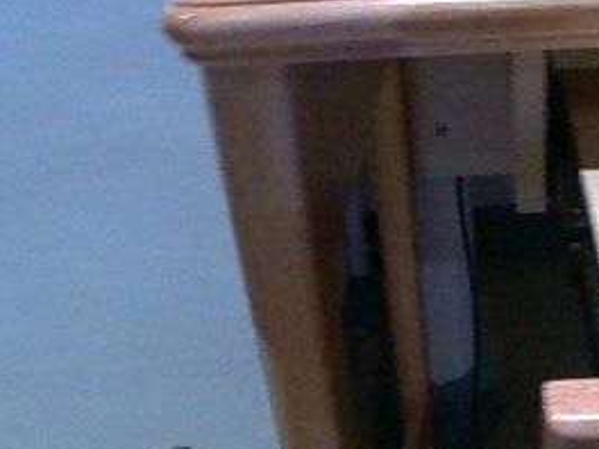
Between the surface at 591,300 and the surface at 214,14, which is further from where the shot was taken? surface at 214,14
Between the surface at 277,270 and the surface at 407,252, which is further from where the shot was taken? surface at 407,252
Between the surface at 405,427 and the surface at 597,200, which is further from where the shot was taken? surface at 405,427
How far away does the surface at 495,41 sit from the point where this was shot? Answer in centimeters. 34.7
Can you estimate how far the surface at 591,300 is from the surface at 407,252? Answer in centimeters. 64.2
